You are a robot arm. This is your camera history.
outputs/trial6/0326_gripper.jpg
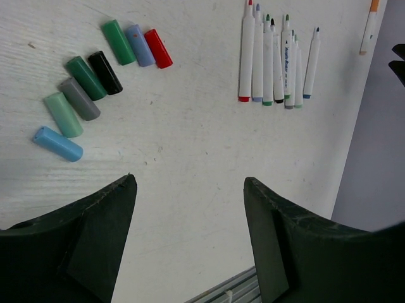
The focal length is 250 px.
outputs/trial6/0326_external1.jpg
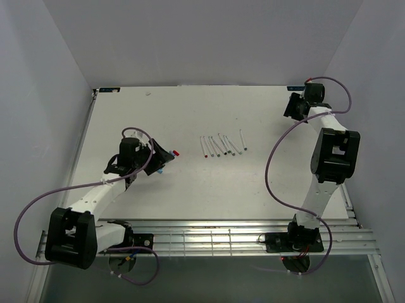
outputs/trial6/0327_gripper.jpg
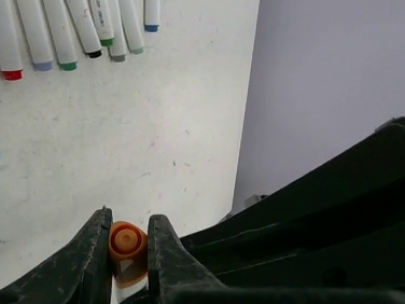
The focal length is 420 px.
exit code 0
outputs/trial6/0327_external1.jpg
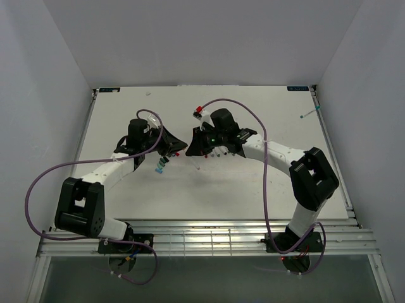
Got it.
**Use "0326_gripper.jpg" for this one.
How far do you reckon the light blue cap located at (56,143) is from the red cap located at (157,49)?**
10.7 centimeters

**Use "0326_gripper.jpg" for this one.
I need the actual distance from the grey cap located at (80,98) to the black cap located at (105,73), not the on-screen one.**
2.6 centimeters

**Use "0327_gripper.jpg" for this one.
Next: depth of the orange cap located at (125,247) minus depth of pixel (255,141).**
-69.7 centimeters

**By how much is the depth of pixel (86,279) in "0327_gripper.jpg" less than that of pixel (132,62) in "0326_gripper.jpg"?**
10.5 centimeters

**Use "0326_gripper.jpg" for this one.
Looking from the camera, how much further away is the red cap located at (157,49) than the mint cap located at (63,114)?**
3.8 centimeters

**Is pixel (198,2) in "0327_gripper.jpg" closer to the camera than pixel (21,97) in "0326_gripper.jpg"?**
no

